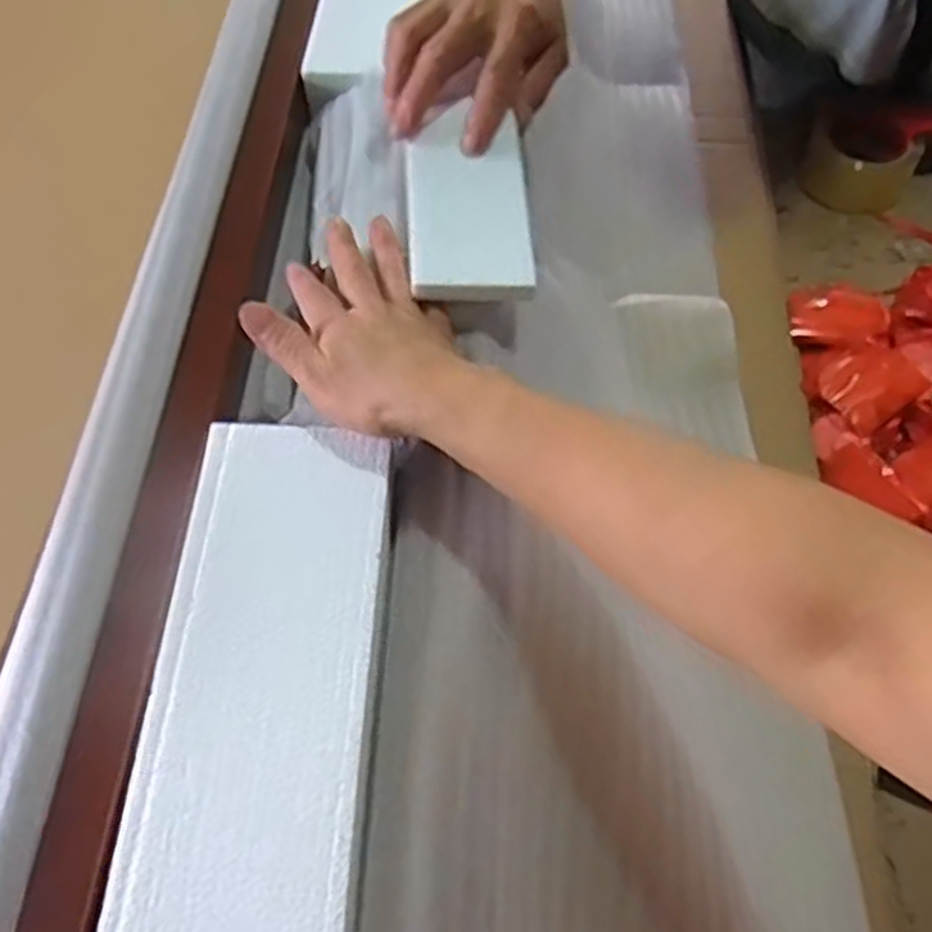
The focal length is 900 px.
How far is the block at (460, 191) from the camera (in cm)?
52.4
